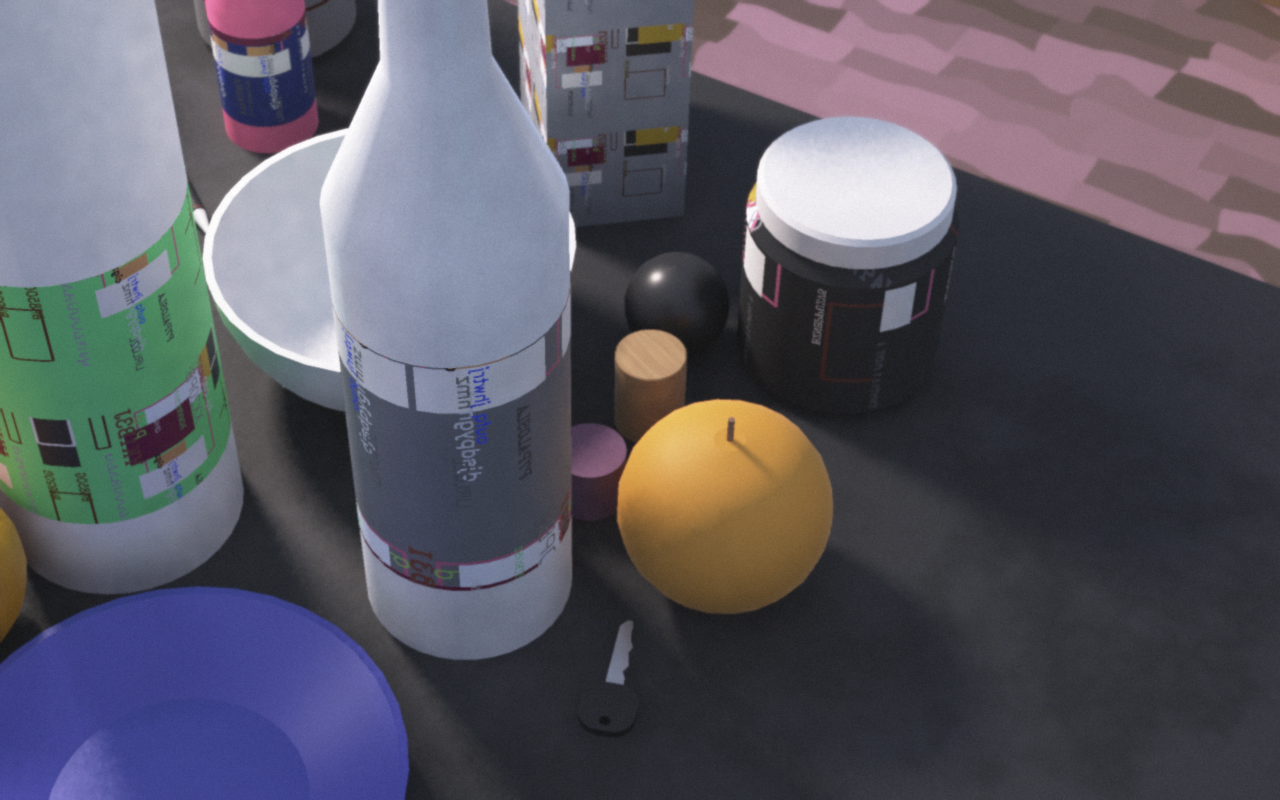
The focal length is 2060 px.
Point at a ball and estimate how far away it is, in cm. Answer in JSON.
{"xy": [678, 300], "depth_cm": 81.5}
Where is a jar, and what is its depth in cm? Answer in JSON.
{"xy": [846, 264], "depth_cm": 76.5}
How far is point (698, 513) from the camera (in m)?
0.708
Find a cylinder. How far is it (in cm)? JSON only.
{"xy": [648, 381], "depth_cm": 78.6}
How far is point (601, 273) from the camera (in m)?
0.880
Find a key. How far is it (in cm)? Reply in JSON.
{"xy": [611, 694], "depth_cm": 72.6}
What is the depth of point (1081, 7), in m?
2.459
